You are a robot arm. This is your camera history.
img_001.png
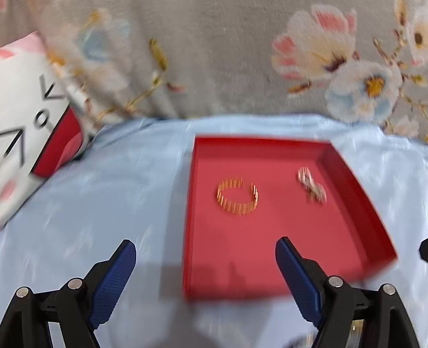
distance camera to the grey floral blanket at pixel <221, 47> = 0.335 metres.
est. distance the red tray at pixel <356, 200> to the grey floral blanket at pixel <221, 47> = 0.341 metres.
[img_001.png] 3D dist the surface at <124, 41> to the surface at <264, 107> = 0.324 metres.
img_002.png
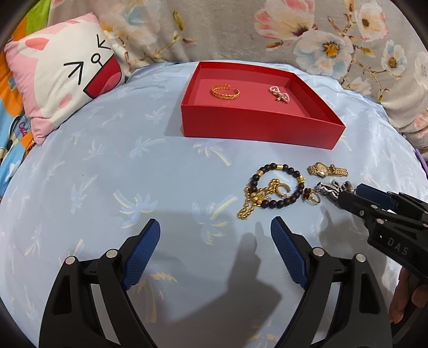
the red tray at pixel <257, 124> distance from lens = 0.196 metres.
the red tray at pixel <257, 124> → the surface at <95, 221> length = 0.216 metres.
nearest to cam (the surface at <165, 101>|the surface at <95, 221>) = The surface at <95, 221>.
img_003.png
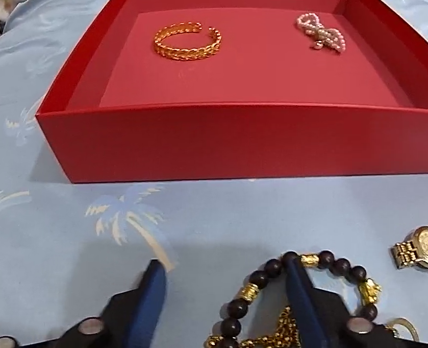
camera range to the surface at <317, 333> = 0.074 metres.
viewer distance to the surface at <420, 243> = 0.124 metres.
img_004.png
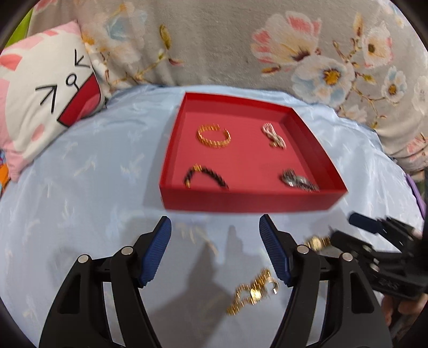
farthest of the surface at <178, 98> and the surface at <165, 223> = The surface at <178, 98>.
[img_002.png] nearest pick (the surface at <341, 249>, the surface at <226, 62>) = The surface at <341, 249>.
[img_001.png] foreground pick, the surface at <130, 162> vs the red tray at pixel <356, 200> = The red tray at pixel <356, 200>.
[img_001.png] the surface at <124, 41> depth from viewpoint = 0.311 metres.
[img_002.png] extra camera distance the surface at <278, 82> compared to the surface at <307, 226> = 0.214 metres.
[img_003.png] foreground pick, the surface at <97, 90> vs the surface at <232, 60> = The surface at <97, 90>.
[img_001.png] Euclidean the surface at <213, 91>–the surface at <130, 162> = 0.219 metres.
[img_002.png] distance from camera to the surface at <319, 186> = 0.162 metres.
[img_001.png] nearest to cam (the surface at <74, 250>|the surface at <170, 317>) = The surface at <170, 317>.
